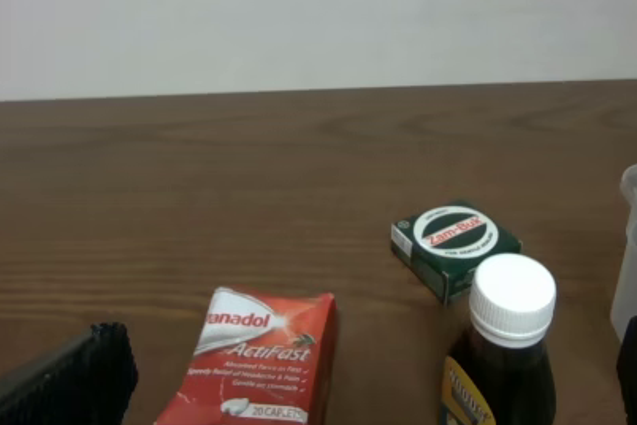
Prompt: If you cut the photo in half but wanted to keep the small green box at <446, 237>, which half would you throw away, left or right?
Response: Left

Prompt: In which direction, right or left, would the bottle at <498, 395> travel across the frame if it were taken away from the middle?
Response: Right

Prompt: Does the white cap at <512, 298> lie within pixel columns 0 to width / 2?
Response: No

